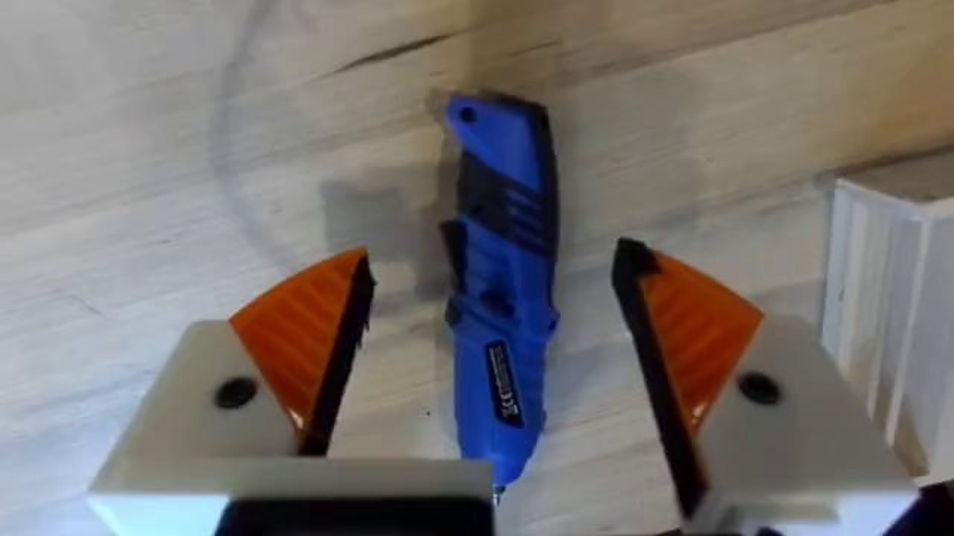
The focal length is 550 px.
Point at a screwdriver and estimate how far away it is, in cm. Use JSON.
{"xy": [500, 298], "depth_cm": 24.4}
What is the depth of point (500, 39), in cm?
24.3
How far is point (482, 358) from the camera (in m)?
0.250
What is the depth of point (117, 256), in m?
0.251
